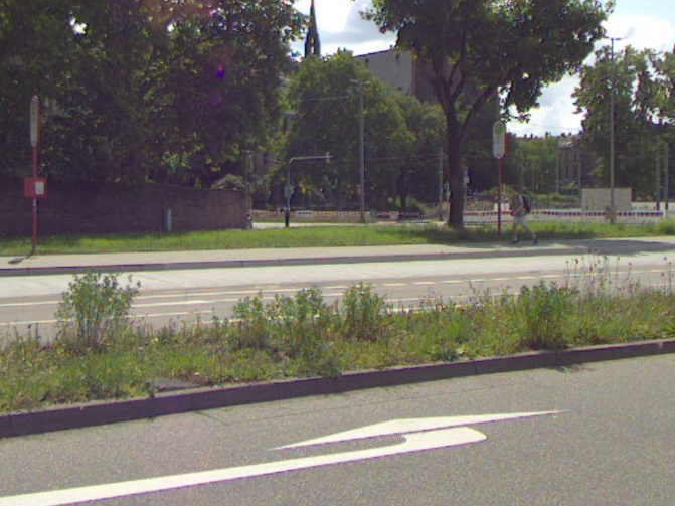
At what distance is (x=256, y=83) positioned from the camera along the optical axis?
170 ft

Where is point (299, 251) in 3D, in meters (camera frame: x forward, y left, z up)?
(23.71, 0.94, 0.02)

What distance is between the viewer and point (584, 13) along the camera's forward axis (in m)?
35.8

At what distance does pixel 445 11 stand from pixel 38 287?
75.3 ft

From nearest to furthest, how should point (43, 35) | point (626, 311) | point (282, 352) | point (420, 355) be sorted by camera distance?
point (282, 352) < point (420, 355) < point (626, 311) < point (43, 35)

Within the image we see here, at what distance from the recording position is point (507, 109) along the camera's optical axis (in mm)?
37321

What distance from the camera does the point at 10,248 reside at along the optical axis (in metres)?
21.7

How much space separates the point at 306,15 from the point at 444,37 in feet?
45.0

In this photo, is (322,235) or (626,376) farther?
(322,235)

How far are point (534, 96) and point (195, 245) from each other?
18.4 meters

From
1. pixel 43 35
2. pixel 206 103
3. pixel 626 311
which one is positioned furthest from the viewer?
pixel 206 103

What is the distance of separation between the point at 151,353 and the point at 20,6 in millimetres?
27587

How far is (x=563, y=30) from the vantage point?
3575 cm

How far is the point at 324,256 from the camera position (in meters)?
23.6

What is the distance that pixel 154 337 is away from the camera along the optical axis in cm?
825

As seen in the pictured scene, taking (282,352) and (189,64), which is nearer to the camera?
(282,352)

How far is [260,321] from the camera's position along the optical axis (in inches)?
331

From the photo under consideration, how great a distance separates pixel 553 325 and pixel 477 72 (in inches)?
1110

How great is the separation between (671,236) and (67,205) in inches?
949

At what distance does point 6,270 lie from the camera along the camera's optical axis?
62.4 ft

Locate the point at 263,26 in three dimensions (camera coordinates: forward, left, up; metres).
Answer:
(47.12, 3.59, 10.48)

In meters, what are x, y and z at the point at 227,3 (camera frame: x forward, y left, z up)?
(48.52, 5.49, 11.94)

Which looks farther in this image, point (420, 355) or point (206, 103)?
point (206, 103)
